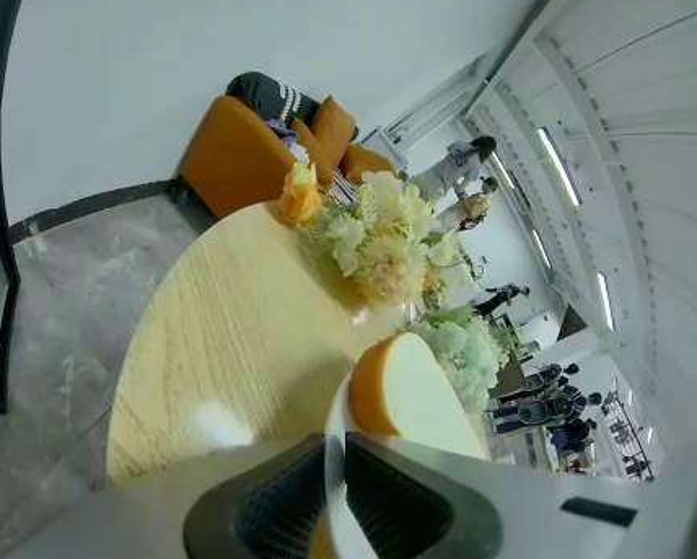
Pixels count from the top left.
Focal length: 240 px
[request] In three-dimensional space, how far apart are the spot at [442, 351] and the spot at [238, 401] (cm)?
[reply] 22.4 centimetres
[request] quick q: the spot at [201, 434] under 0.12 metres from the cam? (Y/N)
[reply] Y
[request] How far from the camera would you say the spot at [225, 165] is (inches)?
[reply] 33.0 inches
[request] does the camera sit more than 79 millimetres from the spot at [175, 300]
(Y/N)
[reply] Y
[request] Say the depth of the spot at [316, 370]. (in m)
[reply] 0.152 metres
